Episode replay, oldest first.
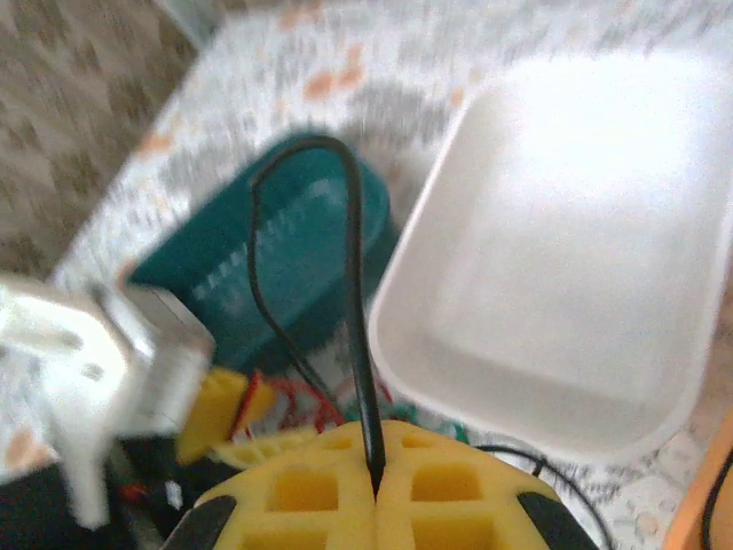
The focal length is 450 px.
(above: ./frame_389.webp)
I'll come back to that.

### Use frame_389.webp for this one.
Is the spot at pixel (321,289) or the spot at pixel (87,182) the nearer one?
spot at pixel (321,289)

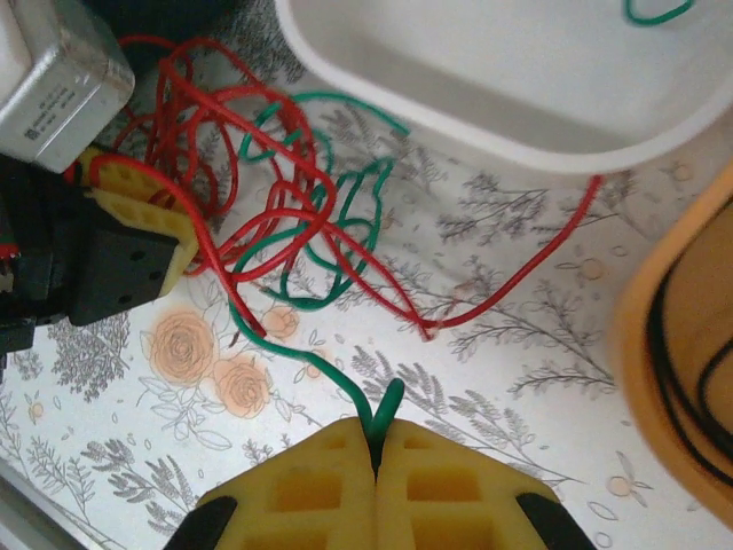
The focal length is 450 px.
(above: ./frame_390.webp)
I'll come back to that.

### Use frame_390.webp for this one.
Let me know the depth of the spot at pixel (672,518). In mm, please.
175

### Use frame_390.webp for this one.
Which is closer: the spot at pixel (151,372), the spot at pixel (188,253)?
spot at pixel (188,253)

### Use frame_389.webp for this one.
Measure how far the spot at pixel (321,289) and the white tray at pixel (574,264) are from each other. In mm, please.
167

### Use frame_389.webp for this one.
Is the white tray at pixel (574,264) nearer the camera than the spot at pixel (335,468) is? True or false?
False.

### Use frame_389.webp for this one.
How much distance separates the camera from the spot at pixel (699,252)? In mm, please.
242

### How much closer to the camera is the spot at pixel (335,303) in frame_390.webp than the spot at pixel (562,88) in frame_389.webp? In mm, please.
94

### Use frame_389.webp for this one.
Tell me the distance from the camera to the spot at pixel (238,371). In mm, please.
297

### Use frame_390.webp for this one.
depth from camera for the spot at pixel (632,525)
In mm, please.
178

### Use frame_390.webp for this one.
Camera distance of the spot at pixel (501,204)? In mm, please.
202

